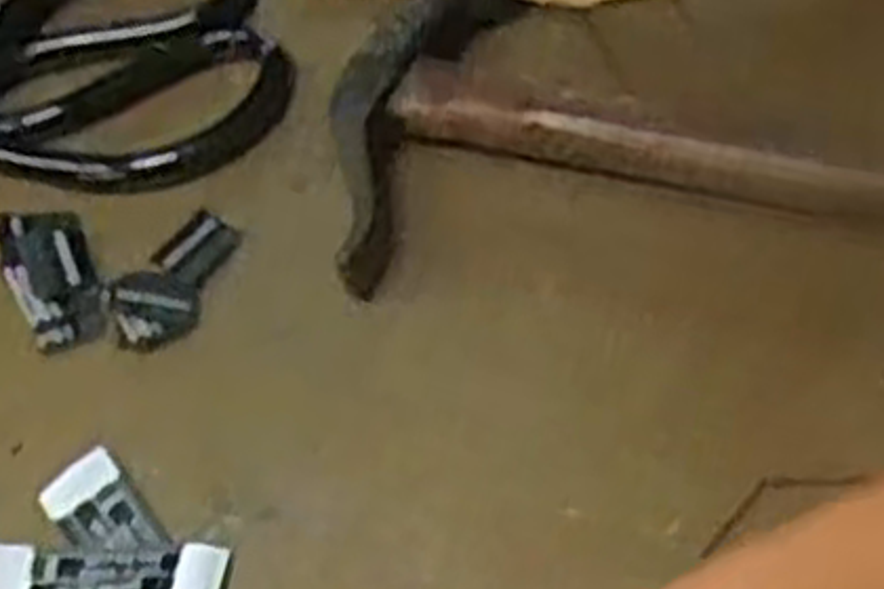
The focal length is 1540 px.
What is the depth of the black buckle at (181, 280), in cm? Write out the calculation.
Endpoints: (111, 335), (241, 237)
True size: about 4.8 cm
Size in the image = sqrt((241 - 111)^2 + (335 - 237)^2) = 163 px
Distance from the camera = focal length * true size / size in the image = 1540 * 4.8 / 163 = 45.3 cm
